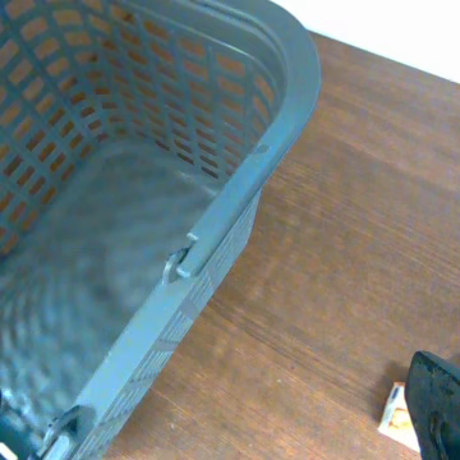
Q1. Does the gray basket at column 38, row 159 lie left or right of the jaws?
A1. left

